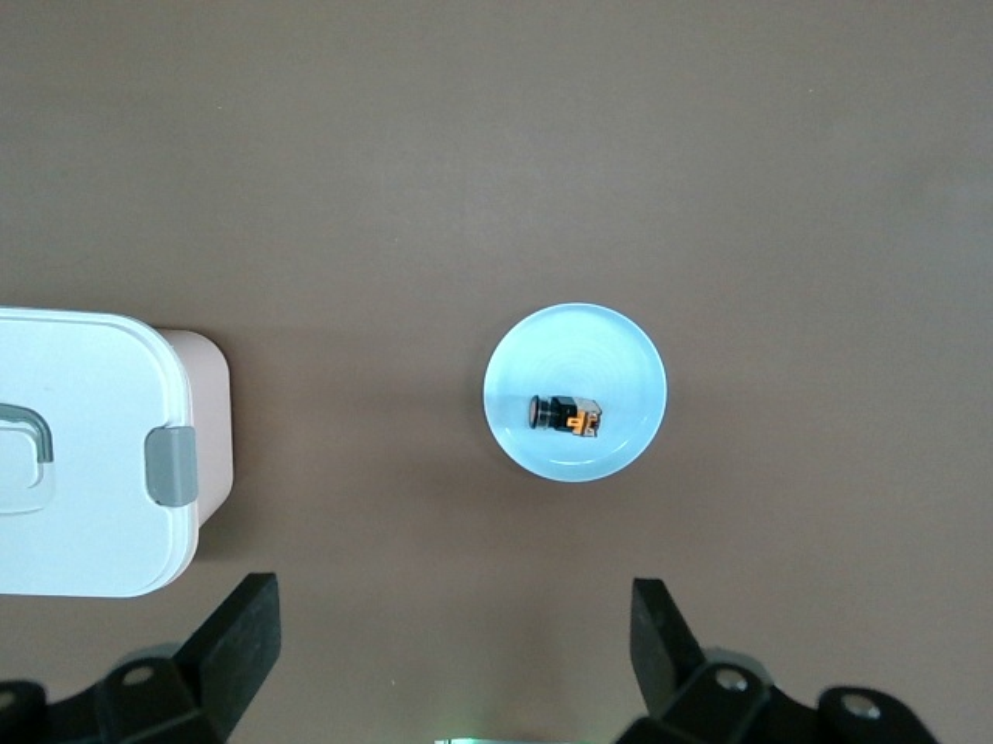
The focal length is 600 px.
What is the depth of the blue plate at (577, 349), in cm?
60.7
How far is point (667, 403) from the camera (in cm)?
62.8
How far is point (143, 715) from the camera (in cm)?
9.6
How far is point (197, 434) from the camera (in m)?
0.508
